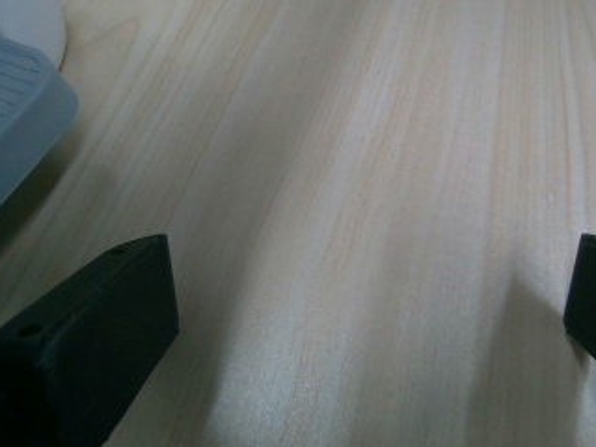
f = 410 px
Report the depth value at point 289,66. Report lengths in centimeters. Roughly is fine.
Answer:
14 centimeters
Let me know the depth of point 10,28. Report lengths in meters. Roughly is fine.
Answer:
0.11 meters
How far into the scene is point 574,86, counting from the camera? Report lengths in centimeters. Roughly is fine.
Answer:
13 centimeters
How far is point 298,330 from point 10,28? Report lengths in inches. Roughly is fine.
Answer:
4 inches
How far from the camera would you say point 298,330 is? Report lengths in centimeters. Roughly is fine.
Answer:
10 centimeters
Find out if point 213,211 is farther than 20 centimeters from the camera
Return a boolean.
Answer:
False
